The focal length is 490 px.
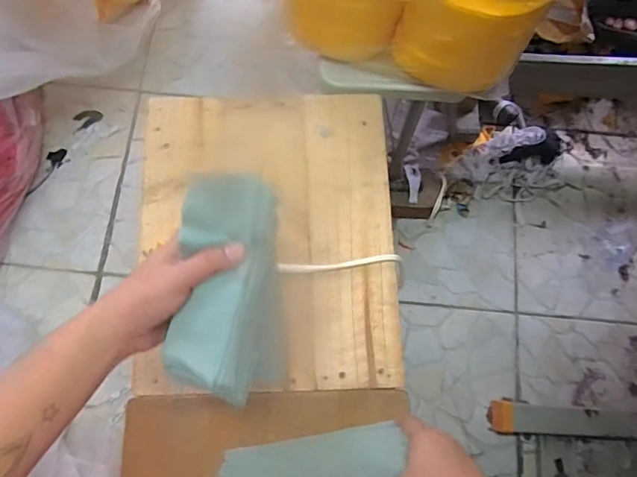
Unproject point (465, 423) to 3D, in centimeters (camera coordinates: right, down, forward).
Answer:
(27.6, 34.7, 92.3)

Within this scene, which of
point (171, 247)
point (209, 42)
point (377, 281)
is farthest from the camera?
point (209, 42)

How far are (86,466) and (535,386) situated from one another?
0.827 m

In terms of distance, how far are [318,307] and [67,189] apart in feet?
2.470

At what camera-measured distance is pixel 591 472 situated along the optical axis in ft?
3.027

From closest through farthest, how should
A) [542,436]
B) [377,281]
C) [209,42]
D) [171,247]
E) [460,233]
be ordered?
[171,247] < [377,281] < [542,436] < [460,233] < [209,42]

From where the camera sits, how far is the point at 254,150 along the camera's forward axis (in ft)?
2.055

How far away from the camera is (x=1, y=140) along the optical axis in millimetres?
896

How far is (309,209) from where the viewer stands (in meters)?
0.598

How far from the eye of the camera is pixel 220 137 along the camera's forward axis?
0.629 metres

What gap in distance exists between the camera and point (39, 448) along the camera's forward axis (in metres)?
0.351

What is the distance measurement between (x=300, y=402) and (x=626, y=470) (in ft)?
2.421

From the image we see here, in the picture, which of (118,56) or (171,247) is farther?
(118,56)

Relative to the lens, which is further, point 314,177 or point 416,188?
point 416,188

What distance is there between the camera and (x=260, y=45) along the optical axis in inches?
48.20

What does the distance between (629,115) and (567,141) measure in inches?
7.06

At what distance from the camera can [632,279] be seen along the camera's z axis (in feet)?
3.310

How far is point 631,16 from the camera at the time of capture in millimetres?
1002

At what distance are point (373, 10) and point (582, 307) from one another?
2.498 ft

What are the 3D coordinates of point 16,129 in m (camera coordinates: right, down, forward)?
(-0.561, -0.203, 0.915)

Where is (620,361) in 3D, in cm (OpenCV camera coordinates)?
(59.1, 24.0, 96.3)

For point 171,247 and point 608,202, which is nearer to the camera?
point 171,247

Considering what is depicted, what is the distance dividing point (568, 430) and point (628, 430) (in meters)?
0.103
